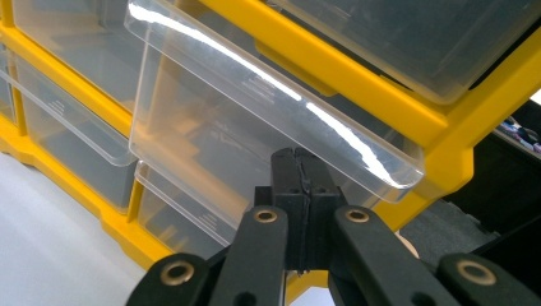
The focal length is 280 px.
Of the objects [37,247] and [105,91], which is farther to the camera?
[37,247]

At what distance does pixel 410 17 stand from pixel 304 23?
0.04 m

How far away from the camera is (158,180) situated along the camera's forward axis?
0.17 metres

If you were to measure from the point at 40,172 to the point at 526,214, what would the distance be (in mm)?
2140

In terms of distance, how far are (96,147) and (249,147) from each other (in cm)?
10.8

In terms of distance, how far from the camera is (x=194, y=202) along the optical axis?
0.17 metres

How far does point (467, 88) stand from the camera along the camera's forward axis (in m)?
0.10

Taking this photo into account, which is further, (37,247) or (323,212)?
(37,247)

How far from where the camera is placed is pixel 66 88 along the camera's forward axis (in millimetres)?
175

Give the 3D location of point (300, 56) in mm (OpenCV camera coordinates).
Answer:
(12, -37, 106)

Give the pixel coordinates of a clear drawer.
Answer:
(255, 120)

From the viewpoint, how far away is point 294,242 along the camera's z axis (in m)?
0.08

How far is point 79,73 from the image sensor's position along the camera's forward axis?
0.17 m

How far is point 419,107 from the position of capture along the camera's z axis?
9.7 cm

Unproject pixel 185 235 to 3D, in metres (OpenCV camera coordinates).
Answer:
(-0.060, 0.059, 0.197)

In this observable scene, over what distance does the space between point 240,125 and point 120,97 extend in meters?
0.09

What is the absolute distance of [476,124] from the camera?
8.7cm

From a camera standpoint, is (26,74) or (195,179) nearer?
(195,179)
